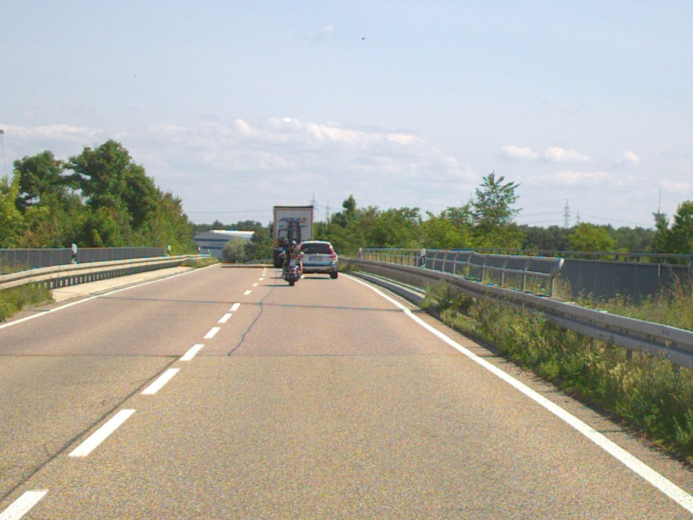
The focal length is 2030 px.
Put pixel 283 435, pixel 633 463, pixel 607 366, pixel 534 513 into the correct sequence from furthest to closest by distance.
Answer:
pixel 607 366 > pixel 283 435 > pixel 633 463 > pixel 534 513

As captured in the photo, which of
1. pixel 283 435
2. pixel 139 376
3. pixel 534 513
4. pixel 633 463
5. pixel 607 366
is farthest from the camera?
pixel 139 376

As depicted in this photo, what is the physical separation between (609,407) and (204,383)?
18.0ft

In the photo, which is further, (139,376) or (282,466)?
(139,376)

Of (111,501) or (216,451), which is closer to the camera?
(111,501)

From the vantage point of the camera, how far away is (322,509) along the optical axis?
11822mm

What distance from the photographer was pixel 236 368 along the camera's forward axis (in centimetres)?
2458

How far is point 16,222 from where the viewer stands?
3083 inches

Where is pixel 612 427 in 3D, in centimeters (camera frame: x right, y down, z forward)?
(218, 136, 1661)

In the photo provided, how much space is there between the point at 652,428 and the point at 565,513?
4.59 m

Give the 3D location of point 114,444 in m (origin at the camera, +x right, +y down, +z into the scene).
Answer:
(-1.76, 1.39, 15.48)

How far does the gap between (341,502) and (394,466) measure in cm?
192

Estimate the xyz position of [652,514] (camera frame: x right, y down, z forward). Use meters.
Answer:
(1.72, 1.43, 11.41)

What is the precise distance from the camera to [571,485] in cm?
1286

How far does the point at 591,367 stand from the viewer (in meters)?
20.2

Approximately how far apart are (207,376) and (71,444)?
7.87 m

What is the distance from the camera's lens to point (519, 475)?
13.4 metres

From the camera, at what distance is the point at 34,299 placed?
42423 millimetres

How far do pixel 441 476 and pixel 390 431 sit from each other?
323 cm

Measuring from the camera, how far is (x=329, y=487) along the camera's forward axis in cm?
1277

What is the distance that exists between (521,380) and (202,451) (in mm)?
7664

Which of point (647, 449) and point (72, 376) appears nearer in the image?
point (647, 449)

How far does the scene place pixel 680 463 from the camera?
13.9 metres
